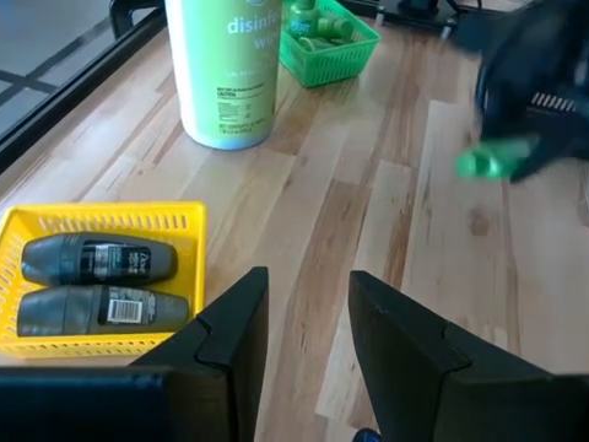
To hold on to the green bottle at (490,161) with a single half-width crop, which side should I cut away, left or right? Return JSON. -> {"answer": "left"}
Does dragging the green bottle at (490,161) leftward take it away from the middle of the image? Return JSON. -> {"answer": "no"}
